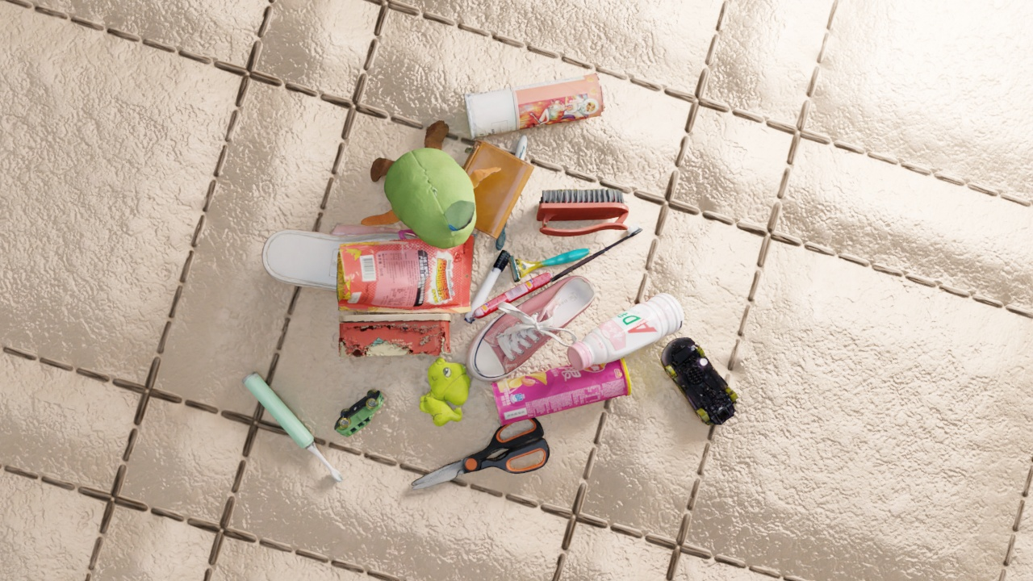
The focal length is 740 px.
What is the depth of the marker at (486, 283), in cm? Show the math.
Opposite edges: (508, 252), (466, 322)
Physical size across the line of sight ≈ 13.1 cm
Apparent size = √((508 - 466)² + (322 - 252)²) = 82 px
Depth = focal length · physical size / apparent size = 740 · 13.1 / 82 = 118.2 cm
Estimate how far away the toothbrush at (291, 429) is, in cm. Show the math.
Opposite edges: (247, 375), (341, 480)
Physical size across the line of sight ≈ 22.3 cm
Apparent size = √((341 - 247)² + (480 - 375)²) = 141 px
Depth = focal length · physical size / apparent size = 740 · 22.3 / 141 = 117.0 cm
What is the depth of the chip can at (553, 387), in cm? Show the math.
Opposite edges: (495, 404), (629, 372)
Physical size across the line of sight ≈ 21.5 cm
Apparent size = √((629 - 495)² + (404 - 372)²) = 138 px
Depth = focal length · physical size / apparent size = 740 · 21.5 / 138 = 115.3 cm
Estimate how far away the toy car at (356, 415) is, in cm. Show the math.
Opposite edges: (335, 430), (383, 396)
Physical size across the line of sight ≈ 9.3 cm
Apparent size = √((383 - 335)² + (430 - 396)²) = 59 px
Depth = focal length · physical size / apparent size = 740 · 9.3 / 59 = 116.6 cm
